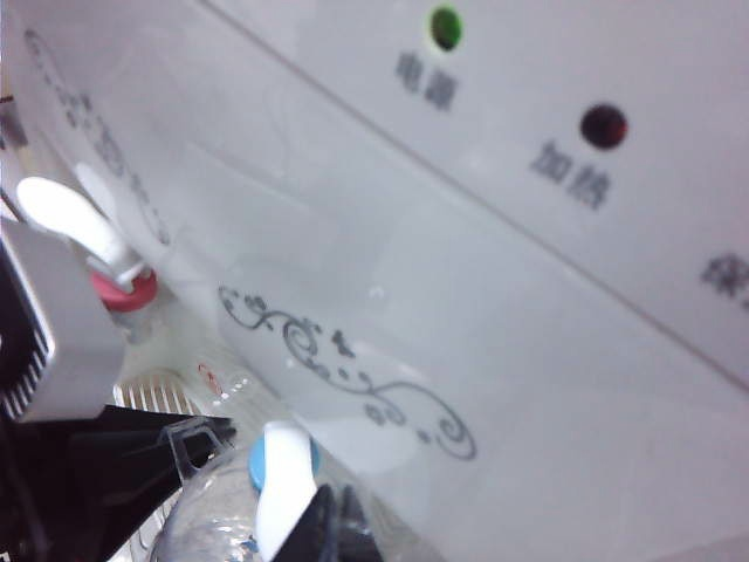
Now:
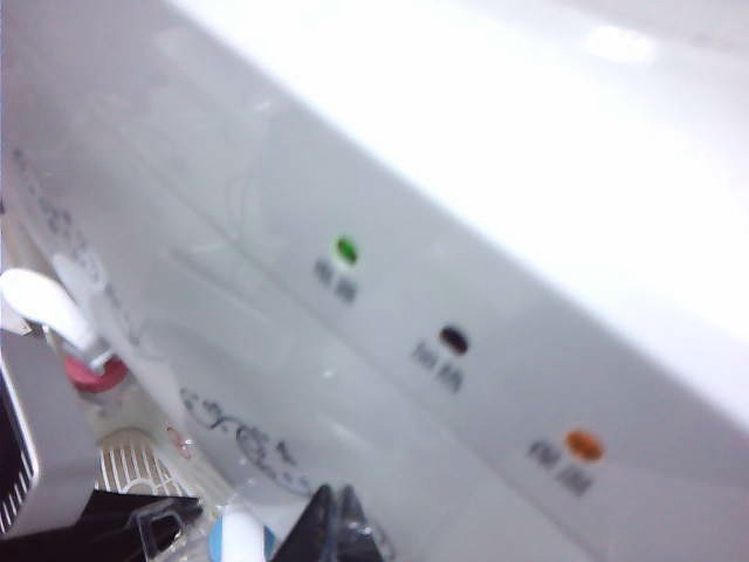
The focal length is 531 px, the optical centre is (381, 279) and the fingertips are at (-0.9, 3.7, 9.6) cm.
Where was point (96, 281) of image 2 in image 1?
[121, 176]
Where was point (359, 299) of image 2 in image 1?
[461, 96]
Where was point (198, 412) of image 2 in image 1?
[238, 312]
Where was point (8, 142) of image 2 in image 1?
[16, 19]
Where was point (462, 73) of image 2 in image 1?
out of view
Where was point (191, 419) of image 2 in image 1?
[230, 322]
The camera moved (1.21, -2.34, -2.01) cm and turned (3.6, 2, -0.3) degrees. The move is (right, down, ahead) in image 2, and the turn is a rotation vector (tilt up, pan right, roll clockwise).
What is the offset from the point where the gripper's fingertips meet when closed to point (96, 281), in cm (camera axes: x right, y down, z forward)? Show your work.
Same point in image 1: (121, 176)
Lens distortion: small
Without the rotation = (121, 176) rotated by (-3.6, -2, 0.3) degrees = (101, 207)
Disparity in y = 207 - 281 = -74 px
Pixels from centre = 207 - 279 = -72 px
Depth = (focal length * move down - pixels from centre * move ahead) / disparity = (531 * (-2.34) - (-72) * (-2.01)) / (-74) = (-1242.54 - 144.72) / (-74) = -1387.26 / (-74) = 18.7 cm
Right of the camera = (x - centre x) * depth / focal length = (96 - 381) * 18.7 / 531 = -10.0 cm
Down from the camera = (y - centre y) * depth / focal length = (281 - 279) * 18.7 / 531 = 0.1 cm
From the fingertips = (right, down, depth) - fingertips = (-10.0, 0.1, 18.7) - (-0.9, 3.7, 9.6) = (-9.1, -3.6, 9.1) cm
Would the fingertips close on that exact spot? no
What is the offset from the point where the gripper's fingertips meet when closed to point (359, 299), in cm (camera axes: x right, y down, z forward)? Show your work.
Same point in image 1: (461, 96)
Lens distortion: small
Without the rotation = (461, 96) rotated by (-3.6, -2, 0.3) degrees = (442, 134)
Disparity in y = 134 - 299 = -165 px
Pixels from centre = 134 - 279 = -145 px
Depth = (focal length * move down - pixels from centre * move ahead) / disparity = (531 * (-2.34) - (-145) * (-2.01)) / (-165) = (-1242.54 - 291.45) / (-165) = -1533.99 / (-165) = 9.3 cm
Right of the camera = (x - centre x) * depth / focal length = (359 - 381) * 9.3 / 531 = -0.4 cm
Down from the camera = (y - centre y) * depth / focal length = (299 - 279) * 9.3 / 531 = 0.4 cm
From the fingertips = (right, down, depth) - fingertips = (-0.4, 0.4, 9.3) - (-0.9, 3.7, 9.6) = (0.5, -3.3, -0.3) cm
Would the fingertips close on that exact spot? no
